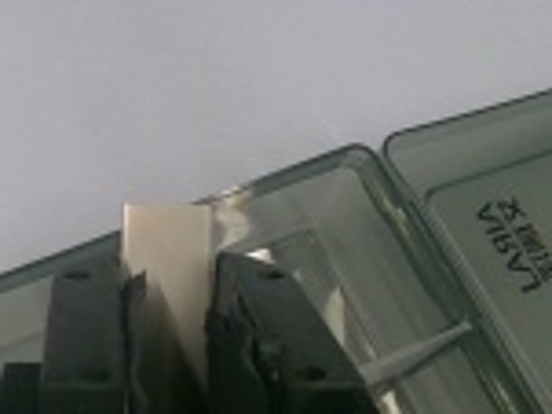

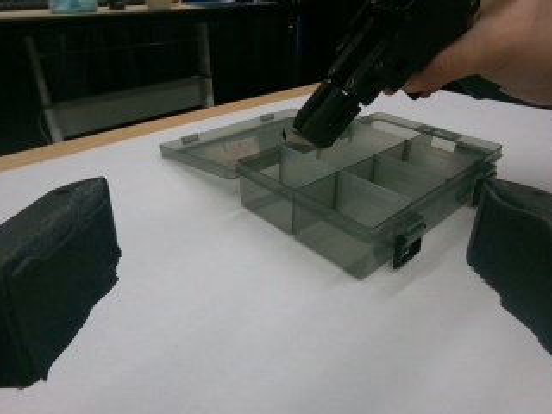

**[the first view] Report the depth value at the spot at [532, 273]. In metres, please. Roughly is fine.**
0.23m

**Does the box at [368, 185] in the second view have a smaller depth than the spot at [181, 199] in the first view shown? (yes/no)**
no

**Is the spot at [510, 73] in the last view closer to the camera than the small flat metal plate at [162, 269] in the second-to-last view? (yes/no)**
no

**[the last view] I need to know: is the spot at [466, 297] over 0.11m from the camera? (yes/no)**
yes

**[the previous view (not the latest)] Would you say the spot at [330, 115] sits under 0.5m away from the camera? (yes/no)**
yes

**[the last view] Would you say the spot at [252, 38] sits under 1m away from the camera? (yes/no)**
no

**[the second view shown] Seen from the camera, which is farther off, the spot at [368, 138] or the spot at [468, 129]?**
the spot at [468, 129]

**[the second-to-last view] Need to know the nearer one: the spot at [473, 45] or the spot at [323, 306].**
the spot at [323, 306]

